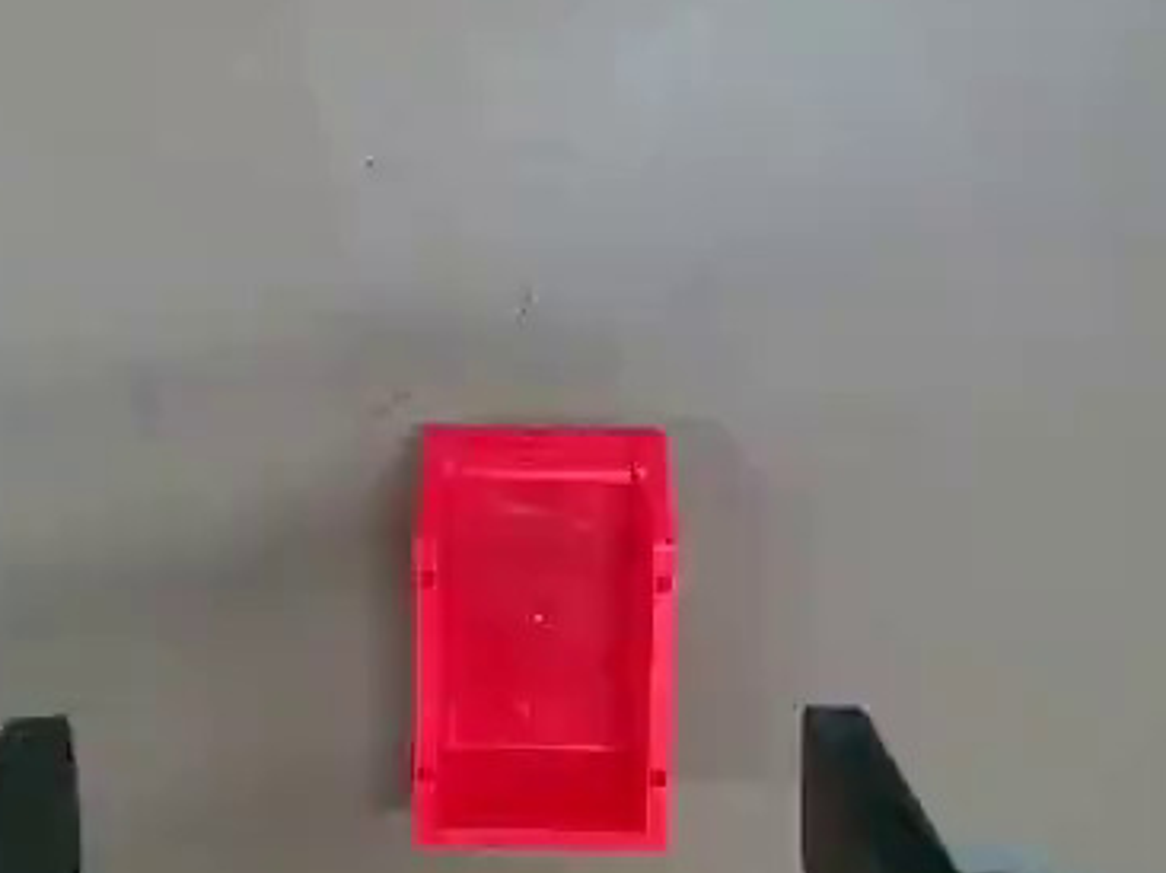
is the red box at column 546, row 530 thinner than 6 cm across no
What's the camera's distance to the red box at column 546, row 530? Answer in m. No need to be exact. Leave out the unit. 0.58
